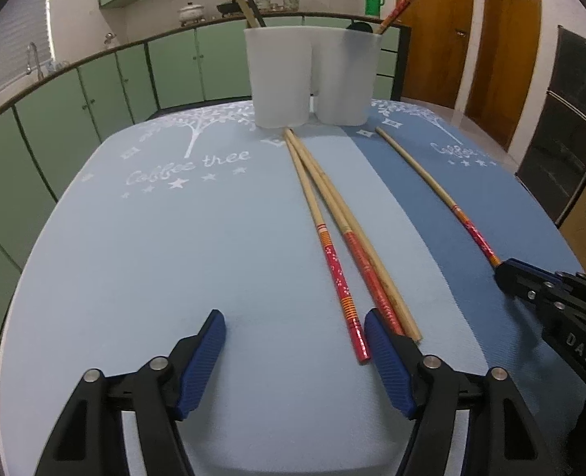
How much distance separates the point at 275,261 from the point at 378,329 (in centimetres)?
7.4

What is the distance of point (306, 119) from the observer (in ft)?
0.930

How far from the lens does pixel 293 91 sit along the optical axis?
0.246m

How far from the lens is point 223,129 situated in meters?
0.280

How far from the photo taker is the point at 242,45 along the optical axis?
4.947 ft

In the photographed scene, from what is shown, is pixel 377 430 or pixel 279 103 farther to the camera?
pixel 279 103

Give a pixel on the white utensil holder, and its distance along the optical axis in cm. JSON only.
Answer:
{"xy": [305, 80], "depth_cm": 23.9}

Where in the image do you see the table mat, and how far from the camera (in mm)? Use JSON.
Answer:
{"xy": [130, 274], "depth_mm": 141}

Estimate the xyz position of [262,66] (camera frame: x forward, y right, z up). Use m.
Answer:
(0.220, -0.033, 0.182)

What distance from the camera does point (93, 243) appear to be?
0.160 metres

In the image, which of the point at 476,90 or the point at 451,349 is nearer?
the point at 451,349

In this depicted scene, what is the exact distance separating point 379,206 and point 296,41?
18.9 cm

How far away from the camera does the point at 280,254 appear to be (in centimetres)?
15.3

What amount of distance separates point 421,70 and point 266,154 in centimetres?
279.6

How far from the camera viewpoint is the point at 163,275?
142mm

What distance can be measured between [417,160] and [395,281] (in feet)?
0.532

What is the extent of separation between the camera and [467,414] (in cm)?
8.0

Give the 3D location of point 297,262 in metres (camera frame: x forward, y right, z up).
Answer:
(0.149, 0.003, -0.015)

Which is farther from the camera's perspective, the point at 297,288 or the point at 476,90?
the point at 476,90
